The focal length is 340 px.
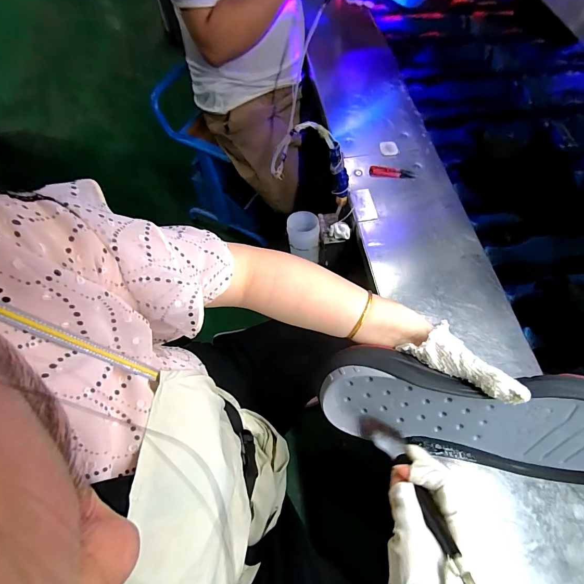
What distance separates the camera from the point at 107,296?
229 mm

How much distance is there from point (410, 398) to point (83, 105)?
222.7cm

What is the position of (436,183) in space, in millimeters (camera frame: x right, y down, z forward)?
(332, -242, 752)

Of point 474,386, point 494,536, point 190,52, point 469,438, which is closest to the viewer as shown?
point 474,386

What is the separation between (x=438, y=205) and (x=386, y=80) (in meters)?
0.468

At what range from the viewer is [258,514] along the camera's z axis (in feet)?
1.334

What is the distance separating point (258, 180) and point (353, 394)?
0.842 m

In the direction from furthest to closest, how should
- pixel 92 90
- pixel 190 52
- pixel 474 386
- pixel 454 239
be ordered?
1. pixel 92 90
2. pixel 190 52
3. pixel 454 239
4. pixel 474 386

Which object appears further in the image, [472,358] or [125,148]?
[125,148]

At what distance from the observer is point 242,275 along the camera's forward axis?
35.7 centimetres

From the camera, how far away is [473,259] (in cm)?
63.9

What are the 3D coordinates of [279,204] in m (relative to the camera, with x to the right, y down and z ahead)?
(-0.033, -0.284, 1.152)

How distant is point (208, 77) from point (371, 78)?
0.477 metres

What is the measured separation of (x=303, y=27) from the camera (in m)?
0.926

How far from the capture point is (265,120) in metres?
0.991

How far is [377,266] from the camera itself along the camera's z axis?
0.643m

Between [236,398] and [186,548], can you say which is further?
[236,398]

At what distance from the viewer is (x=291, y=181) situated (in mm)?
1076

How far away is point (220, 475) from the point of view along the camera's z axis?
0.281 m

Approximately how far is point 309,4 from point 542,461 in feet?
3.540

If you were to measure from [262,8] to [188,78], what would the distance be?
0.415 meters

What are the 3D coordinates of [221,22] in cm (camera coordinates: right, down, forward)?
(-14.4, -57.7, 78.1)

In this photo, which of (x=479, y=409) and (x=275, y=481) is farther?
(x=275, y=481)
